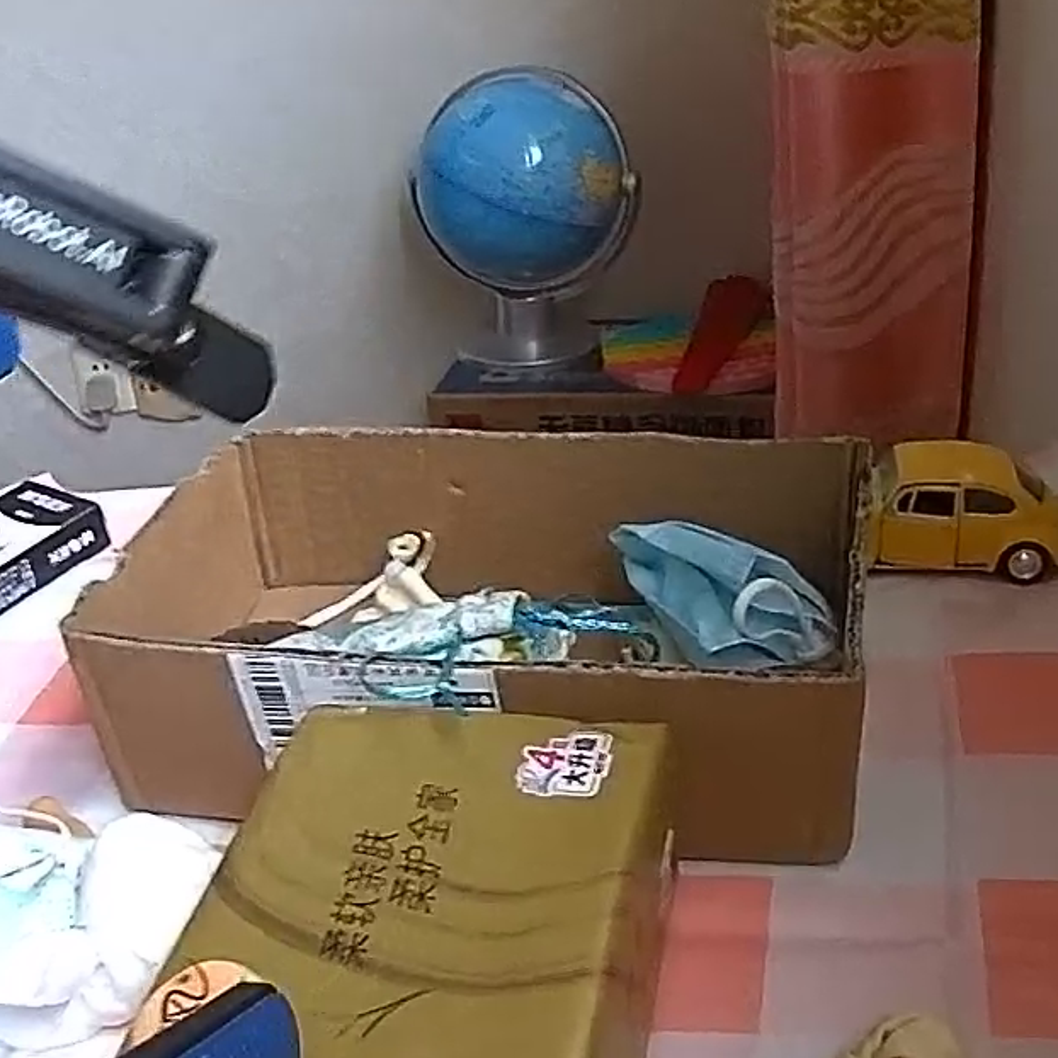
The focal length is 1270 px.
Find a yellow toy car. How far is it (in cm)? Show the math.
Pixel: (966, 516)
Opposite edges: (976, 569), (987, 444)
Span in pixels = √((987 - 976)² + (569 - 444)²) = 125 px
Actual span ≈ 4.9 cm
Distance from the camera = focal length · actual span / span in pixels = 1270 · 4.9 / 125 = 49.8 cm
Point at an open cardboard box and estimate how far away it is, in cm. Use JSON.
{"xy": [642, 759], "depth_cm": 29.1}
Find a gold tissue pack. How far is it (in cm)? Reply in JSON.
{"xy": [431, 975], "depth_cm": 23.4}
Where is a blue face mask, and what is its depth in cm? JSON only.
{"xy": [728, 592], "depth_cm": 35.9}
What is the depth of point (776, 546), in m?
0.426
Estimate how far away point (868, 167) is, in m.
0.823
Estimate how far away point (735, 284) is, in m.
1.264
